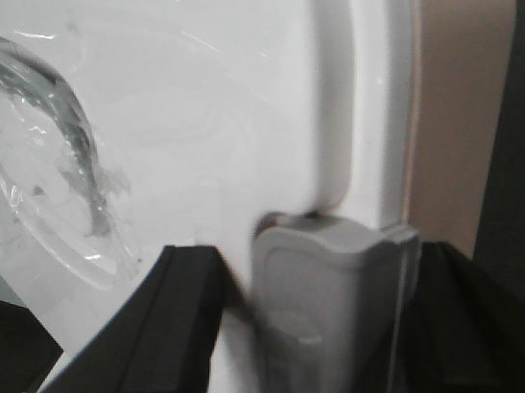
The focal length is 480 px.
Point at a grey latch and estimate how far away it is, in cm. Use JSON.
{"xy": [335, 282], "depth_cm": 8.3}
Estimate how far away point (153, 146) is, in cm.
12.9
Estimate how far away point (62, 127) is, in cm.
15.5
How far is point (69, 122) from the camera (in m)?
0.15
